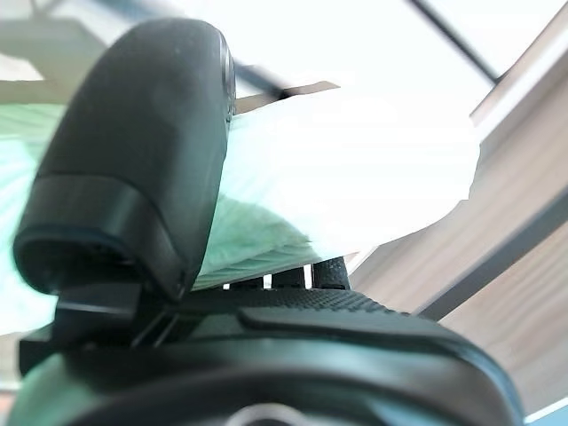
Quick one: the spot at pixel <132, 17> nearer the lens than the spot at pixel <302, 84>? Write 1 for yes and 0 for no.

1

Depth reading at the spot at pixel <398, 77>? Use a full sentence.

The range from the camera to the spot at pixel <398, 77> is 6.4 inches.

Let me know the depth of the spot at pixel <446, 223>. Use a full sentence.

In camera coordinates, the spot at pixel <446, 223> has a depth of 7.5 inches.

What is the Euclidean distance between the spot at pixel <132, 17> and the spot at pixel <302, 84>? Use a full sentence.

The estimated distance from the spot at pixel <302, 84> to the spot at pixel <132, 17> is 3.6 inches.

Next, the distance between the spot at pixel <446, 223> and the spot at pixel <398, 77>. Use a full sentence.

The real-world distance between the spot at pixel <446, 223> and the spot at pixel <398, 77> is approximately 4.2 inches.

